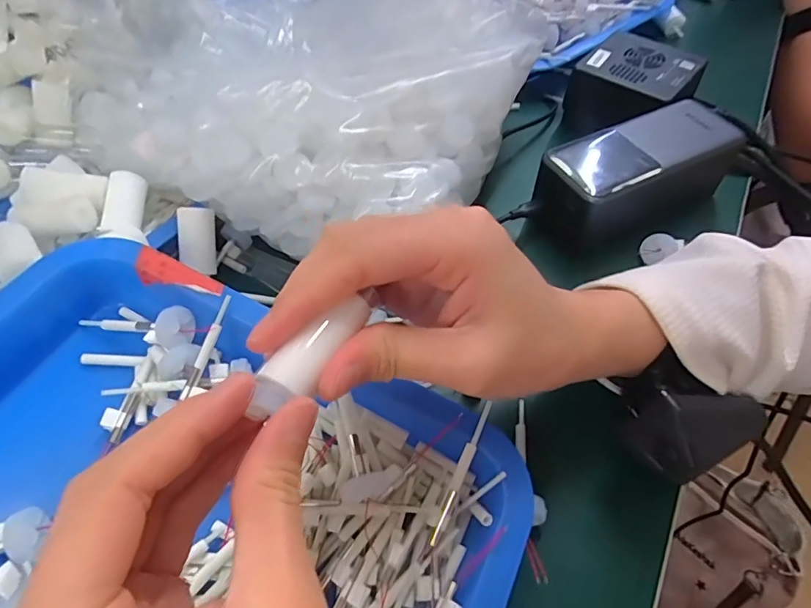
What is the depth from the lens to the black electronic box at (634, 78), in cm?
39.2
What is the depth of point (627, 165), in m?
0.30
